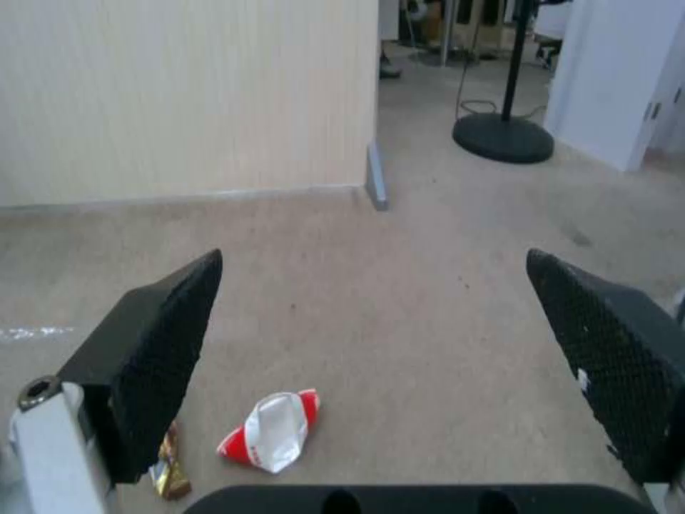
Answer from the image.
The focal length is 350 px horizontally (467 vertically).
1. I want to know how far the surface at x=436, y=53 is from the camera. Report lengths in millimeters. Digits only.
2977
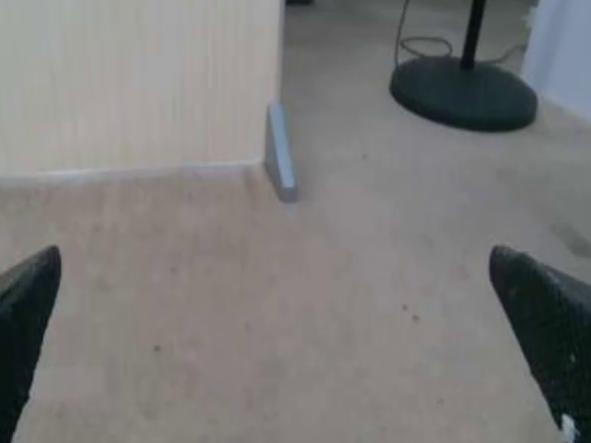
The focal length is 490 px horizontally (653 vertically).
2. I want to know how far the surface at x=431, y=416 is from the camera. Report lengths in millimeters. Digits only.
654
